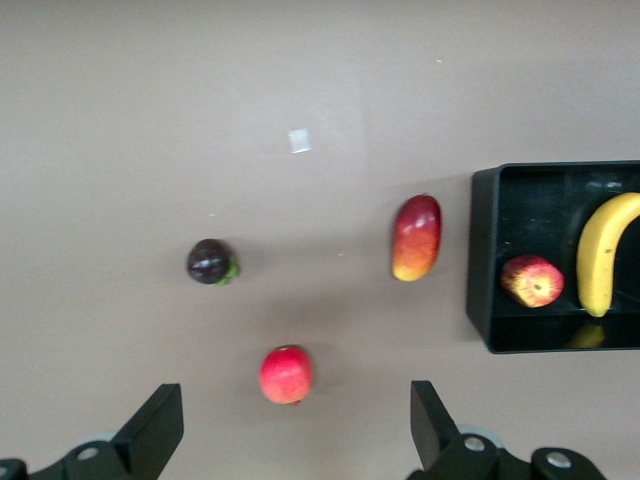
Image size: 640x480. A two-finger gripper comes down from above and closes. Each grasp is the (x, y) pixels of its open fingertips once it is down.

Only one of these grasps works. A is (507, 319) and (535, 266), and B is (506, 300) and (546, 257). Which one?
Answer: B

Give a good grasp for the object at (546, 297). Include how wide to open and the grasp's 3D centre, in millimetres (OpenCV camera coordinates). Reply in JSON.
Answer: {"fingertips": [[510, 306], [544, 252]], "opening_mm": 88, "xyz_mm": [285, 49, 538]}

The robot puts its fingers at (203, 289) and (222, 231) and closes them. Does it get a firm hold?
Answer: Yes

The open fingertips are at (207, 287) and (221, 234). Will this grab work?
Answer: Yes

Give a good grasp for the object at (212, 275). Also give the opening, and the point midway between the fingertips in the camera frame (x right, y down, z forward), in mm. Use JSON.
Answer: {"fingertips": [[192, 237], [234, 283]], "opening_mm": 85, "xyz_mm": [-152, 23, 539]}

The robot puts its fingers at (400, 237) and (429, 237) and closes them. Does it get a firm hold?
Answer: No

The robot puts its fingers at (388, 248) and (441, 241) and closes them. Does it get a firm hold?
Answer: Yes

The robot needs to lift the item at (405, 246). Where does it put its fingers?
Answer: [[386, 237], [444, 237]]

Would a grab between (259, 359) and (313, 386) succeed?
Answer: Yes

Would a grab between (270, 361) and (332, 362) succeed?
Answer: No

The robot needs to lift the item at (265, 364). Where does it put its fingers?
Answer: [[255, 369], [316, 378]]

